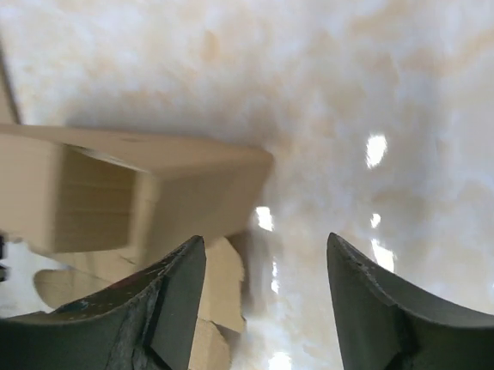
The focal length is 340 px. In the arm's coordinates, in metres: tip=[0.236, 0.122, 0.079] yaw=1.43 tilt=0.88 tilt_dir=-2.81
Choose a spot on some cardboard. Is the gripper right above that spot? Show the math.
Cardboard: at (70, 193)
Spot straight below the gripper: (317, 220)
Gap right in the picture ≈ -0.074 m
Gap up in the picture ≈ 0.022 m
Picture right, in the arm's axes = (cos(yaw), sin(yaw)) = (cos(1.43), sin(1.43)) = (0.140, 0.990)
Picture up, in the arm's axes = (-sin(yaw), cos(yaw)) = (-0.990, 0.140)
Move = gap right * picture right + gap up * picture up = -0.074 * (0.140, 0.990) + 0.022 * (-0.990, 0.140) = (-0.032, -0.070) m
New position = tip + move = (0.236, 0.122) + (-0.032, -0.070) = (0.204, 0.052) m
Length of the move = sqrt((-0.032)^2 + (-0.070)^2) = 0.077 m
Lined up (within 0.02 m)? 0.077 >= 0.02, so no
